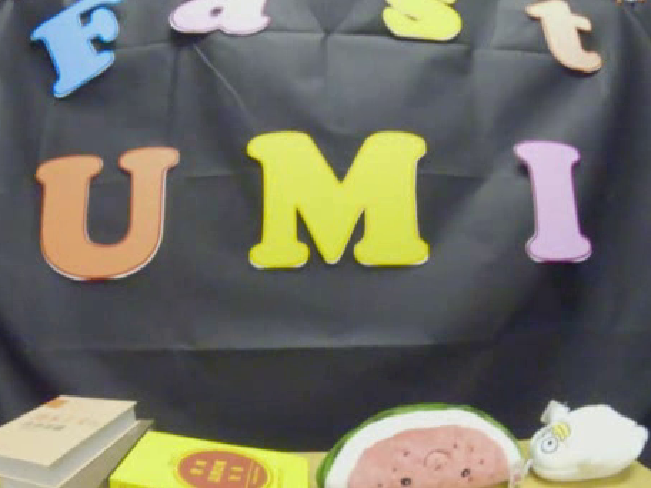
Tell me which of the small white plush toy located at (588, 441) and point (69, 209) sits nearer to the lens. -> the small white plush toy located at (588, 441)
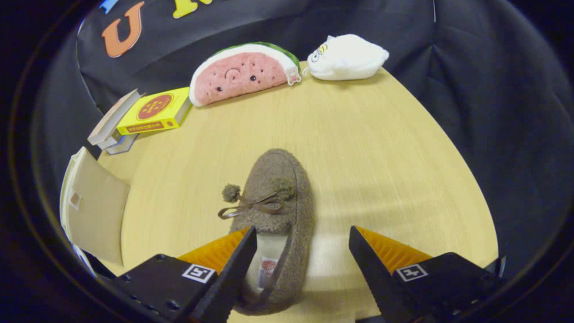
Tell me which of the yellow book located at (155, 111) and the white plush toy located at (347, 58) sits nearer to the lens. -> the white plush toy
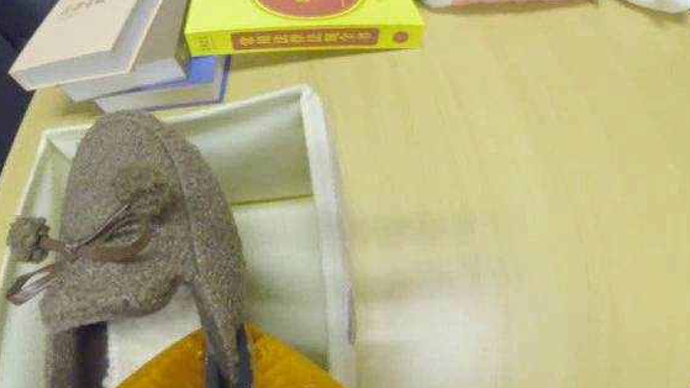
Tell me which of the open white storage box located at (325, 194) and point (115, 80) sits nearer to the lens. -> the open white storage box located at (325, 194)
